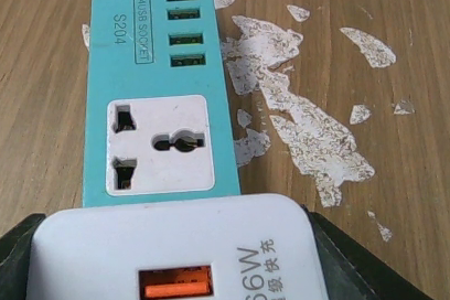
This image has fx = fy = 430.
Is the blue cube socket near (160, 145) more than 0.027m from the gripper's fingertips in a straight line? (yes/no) Yes.
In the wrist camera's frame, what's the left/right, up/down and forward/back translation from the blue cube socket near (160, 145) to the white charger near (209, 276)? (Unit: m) right by 0.010, down by 0.015, back by 0.068
